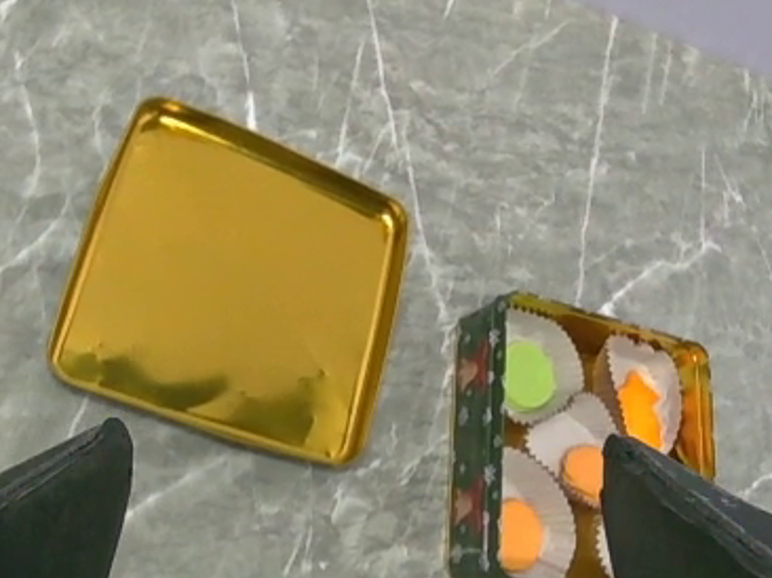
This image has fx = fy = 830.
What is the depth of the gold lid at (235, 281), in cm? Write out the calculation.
Real size: about 18.0 cm
Edge pixels: (85, 231), (388, 333)
Size in pixels = sqrt((388 - 85)^2 + (333 - 231)^2) = 320 px
Distance = focal length * real size / size in pixels = 830 * 18.0 / 320 = 46.7 cm
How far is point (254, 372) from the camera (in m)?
0.458
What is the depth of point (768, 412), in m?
0.657
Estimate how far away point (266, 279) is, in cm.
47.6
